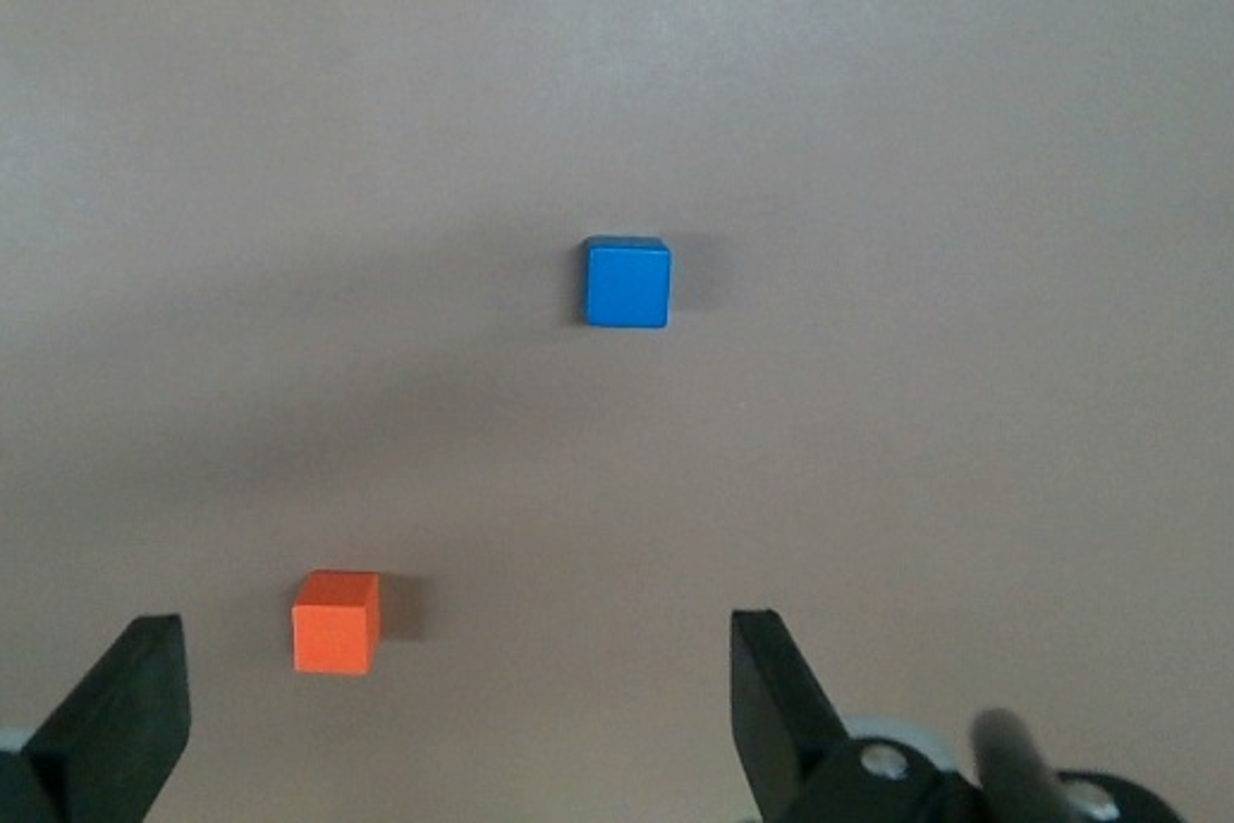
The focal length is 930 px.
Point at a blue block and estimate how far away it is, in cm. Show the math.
Location: (627, 285)
Opposite edges: (627, 240), (627, 328)
Span in pixels = 328 - 240 = 88 px
Actual span: about 5.4 cm
Distance = focal length * actual span / span in pixels = 930 * 5.4 / 88 = 57.1 cm
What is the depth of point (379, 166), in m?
0.600
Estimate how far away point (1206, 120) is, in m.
0.567
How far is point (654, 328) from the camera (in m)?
0.563
